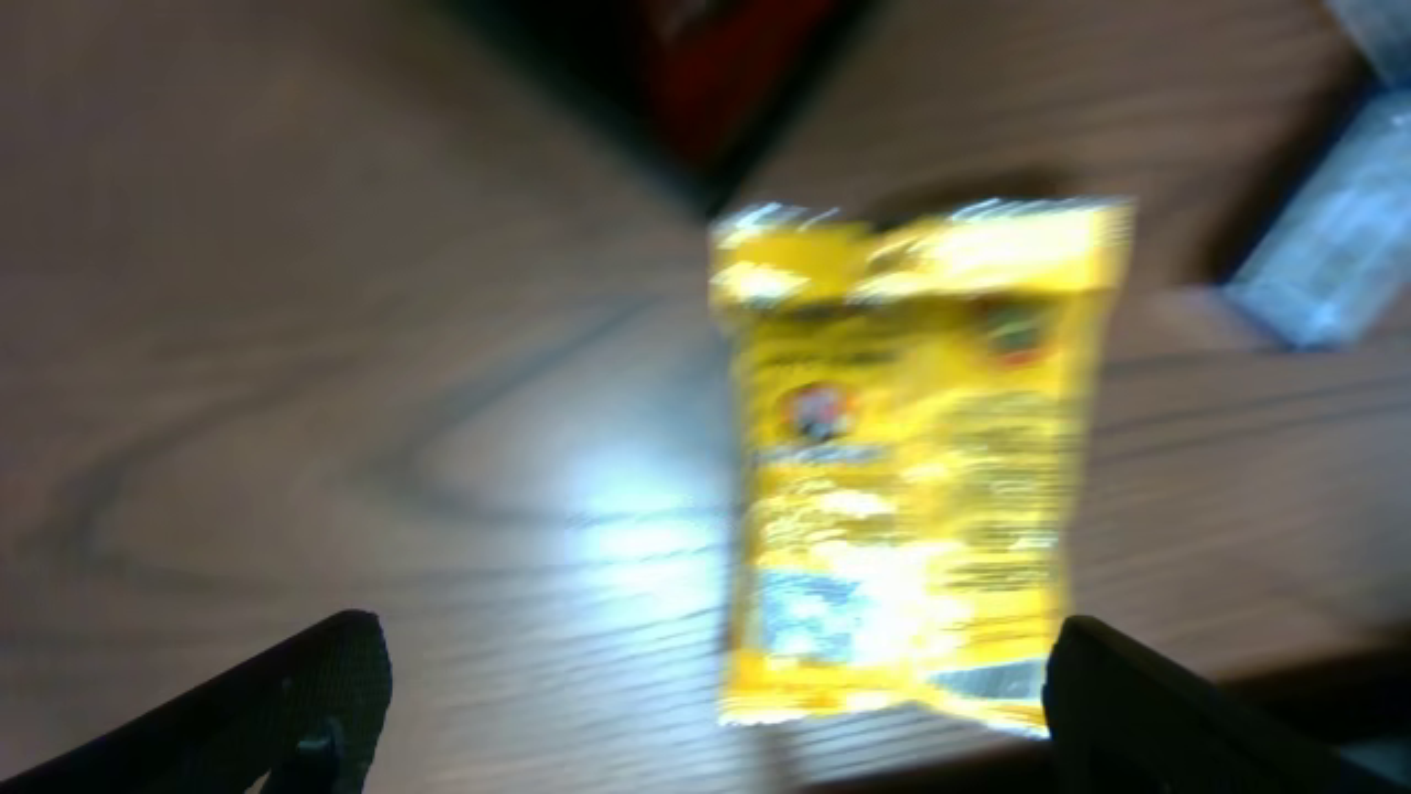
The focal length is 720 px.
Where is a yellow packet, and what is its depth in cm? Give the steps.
Position in the image: (918, 329)
Endpoints: (921, 221), (921, 702)
Size in the image = 702 − 221 = 481 px
Actual size ≈ 15.1 cm
Distance from the camera = focal length × actual size ÷ size in the image = 720 × 15.1 ÷ 481 = 22.6 cm
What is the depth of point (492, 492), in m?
0.24
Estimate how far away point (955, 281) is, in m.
0.21
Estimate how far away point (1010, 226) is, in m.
0.21
